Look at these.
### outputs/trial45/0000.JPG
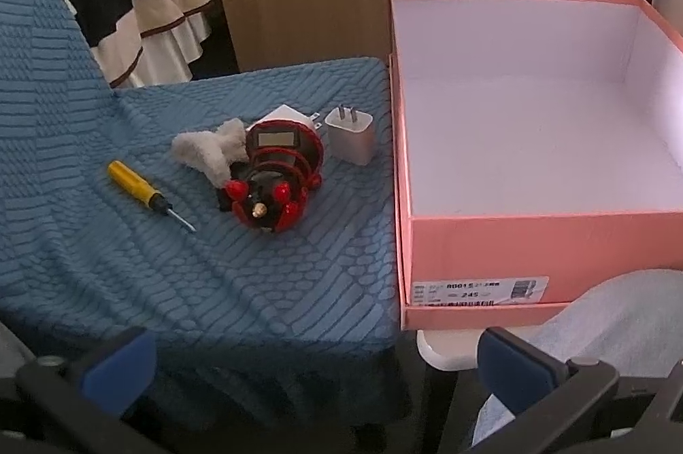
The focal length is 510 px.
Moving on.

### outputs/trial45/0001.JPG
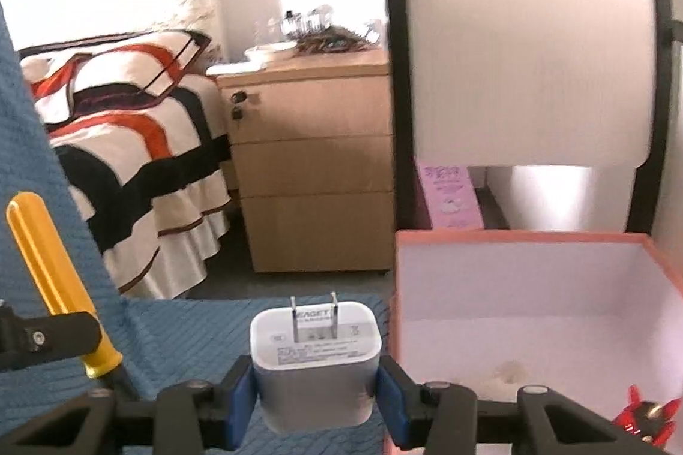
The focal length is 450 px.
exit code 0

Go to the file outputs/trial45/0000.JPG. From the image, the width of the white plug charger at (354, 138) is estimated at 4.6 centimetres.
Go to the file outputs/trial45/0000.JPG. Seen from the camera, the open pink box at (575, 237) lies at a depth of 26.3 centimetres.
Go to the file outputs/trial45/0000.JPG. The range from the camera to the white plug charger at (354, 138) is 44.8 centimetres.
